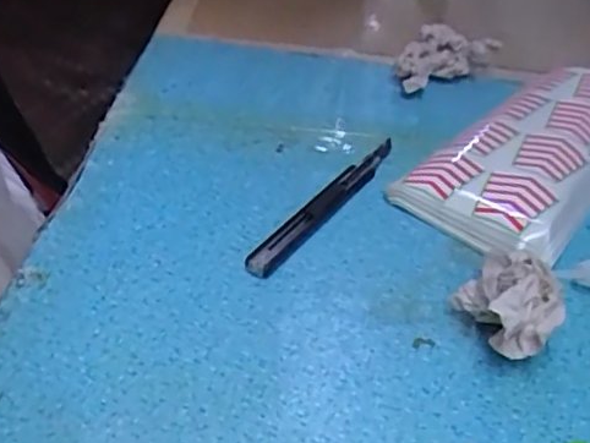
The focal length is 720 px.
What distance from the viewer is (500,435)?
0.322m

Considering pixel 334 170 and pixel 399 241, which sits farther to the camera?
pixel 334 170

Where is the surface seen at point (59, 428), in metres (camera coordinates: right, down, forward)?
(-0.097, 0.085, 0.300)

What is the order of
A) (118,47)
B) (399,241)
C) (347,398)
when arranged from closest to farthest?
(347,398), (399,241), (118,47)

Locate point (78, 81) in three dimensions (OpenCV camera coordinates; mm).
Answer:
(-201, -130, 673)

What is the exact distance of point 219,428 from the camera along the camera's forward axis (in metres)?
0.310

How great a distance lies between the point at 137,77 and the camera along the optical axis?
1.698 feet

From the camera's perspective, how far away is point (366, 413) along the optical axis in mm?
323

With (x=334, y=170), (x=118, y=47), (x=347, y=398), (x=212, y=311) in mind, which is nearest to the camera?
(x=347, y=398)

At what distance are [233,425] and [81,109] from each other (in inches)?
17.62

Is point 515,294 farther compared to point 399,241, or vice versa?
point 399,241

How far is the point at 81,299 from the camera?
359 millimetres

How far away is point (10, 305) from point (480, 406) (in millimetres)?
230

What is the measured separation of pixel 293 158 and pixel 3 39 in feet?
1.170

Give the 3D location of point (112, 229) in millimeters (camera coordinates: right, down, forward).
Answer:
(-101, 4, 399)

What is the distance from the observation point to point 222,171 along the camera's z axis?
449 mm

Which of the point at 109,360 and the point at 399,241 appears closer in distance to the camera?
the point at 109,360

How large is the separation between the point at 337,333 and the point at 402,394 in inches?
1.79

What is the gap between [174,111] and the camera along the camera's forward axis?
1.614 ft

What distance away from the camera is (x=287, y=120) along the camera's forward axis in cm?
50.0

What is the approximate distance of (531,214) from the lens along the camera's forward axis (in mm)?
416

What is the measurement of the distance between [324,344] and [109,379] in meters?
0.102

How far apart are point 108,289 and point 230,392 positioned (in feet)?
0.288
